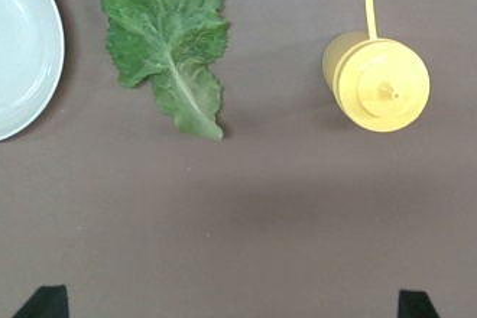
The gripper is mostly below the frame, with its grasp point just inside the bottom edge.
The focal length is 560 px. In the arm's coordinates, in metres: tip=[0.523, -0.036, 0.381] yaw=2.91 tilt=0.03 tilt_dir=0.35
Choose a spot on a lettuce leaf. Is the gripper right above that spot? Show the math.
Lettuce leaf: at (166, 26)
Where the gripper would land: (269, 109)
Gap right in the image ≈ -0.094 m
Gap up in the image ≈ 0.082 m
Image right, in the arm's axes = (cos(yaw), sin(yaw)) = (cos(2.91), sin(2.91)) = (-0.973, 0.230)
Image up, in the arm's axes = (-sin(yaw), cos(yaw)) = (-0.230, -0.973)
Move = gap right × image right + gap up × image up = -0.094 × (-0.973, 0.230) + 0.082 × (-0.230, -0.973) = (0.073, -0.101) m
New position = tip + move = (0.523, -0.036) + (0.073, -0.101) = (0.596, -0.137) m
Length of the move = √(0.073² + (-0.101)²) = 0.125 m
Lined up (within 0.02 m)? 0.125 ≥ 0.02, so no
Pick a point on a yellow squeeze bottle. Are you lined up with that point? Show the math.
Yellow squeeze bottle: at (376, 77)
Where the gripper would land: (269, 109)
Gap right in the image ≈ 0.074 m
Gap up in the image ≈ 0.047 m
Image right, in the arm's axes = (cos(yaw), sin(yaw)) = (cos(2.91), sin(2.91)) = (-0.973, 0.230)
Image up, in the arm's axes = (-sin(yaw), cos(yaw)) = (-0.230, -0.973)
Move = gap right × image right + gap up × image up = 0.074 × (-0.973, 0.230) + 0.047 × (-0.230, -0.973) = (-0.083, -0.029) m
New position = tip + move = (0.523, -0.036) + (-0.083, -0.029) = (0.440, -0.065) m
Length of the move = √((-0.083)² + (-0.029)²) = 0.088 m
Lined up (within 0.02 m)? 0.088 ≥ 0.02, so no
